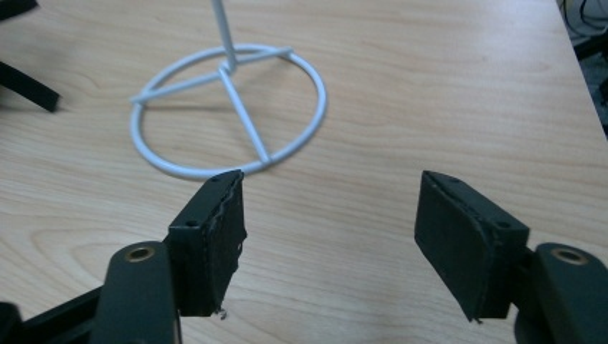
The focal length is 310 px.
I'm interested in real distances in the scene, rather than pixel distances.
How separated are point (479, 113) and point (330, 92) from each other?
0.328ft

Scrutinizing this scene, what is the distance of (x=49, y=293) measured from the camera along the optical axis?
0.478ft

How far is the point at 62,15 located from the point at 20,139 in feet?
0.629

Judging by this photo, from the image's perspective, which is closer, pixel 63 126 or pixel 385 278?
pixel 385 278

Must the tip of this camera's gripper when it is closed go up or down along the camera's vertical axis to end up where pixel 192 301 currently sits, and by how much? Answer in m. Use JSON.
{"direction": "down", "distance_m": 0.023}

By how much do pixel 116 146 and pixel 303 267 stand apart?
14.7cm

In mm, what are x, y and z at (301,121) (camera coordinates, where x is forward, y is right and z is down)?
(207, -1, -33)

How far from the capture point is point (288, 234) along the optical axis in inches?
6.21

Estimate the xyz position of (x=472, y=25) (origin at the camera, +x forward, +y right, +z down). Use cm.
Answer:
(26.9, 14.7, -12.8)

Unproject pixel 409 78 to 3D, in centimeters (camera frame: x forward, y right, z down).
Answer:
(22.9, 7.8, -6.9)

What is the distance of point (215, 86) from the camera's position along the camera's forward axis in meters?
0.234

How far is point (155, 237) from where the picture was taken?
0.160 m

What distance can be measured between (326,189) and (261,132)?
0.061m

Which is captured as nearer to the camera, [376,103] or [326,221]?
[326,221]

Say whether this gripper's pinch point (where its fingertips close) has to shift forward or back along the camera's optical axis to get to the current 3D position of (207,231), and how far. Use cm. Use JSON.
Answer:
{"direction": "back", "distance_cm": 4.4}

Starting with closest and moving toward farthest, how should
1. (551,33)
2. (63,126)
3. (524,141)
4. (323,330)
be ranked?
(323,330) < (524,141) < (63,126) < (551,33)

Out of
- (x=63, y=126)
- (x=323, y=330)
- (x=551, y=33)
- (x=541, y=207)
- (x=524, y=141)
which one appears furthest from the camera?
(x=551, y=33)

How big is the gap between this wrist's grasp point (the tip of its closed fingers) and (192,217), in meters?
0.054

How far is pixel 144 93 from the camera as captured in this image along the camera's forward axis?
22.0cm

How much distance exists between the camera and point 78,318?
0.199ft

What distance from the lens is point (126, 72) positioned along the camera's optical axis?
9.98 inches

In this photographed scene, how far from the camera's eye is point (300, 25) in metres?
0.284

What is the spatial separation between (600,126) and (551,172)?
57 millimetres

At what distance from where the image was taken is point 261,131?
0.668ft

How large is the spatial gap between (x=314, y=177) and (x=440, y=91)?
0.115 m

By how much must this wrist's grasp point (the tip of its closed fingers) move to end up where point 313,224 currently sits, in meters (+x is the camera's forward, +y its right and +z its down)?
(0.048, -0.004, 0.020)

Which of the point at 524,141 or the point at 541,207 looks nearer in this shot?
the point at 541,207
